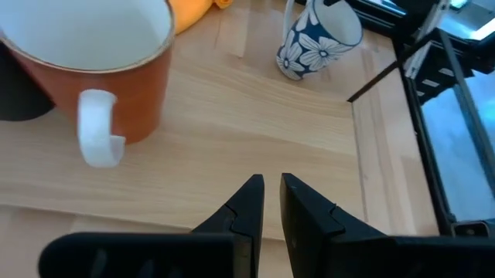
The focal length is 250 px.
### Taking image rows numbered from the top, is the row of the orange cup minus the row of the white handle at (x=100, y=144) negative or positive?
Negative.

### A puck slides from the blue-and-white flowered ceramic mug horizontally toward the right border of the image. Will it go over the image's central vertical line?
No.

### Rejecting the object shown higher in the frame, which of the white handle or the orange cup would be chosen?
The white handle.

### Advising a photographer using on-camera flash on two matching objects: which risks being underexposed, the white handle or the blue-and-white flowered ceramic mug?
The blue-and-white flowered ceramic mug.

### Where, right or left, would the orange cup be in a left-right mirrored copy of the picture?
Right.

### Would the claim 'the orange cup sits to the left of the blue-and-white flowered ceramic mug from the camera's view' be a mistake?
No.

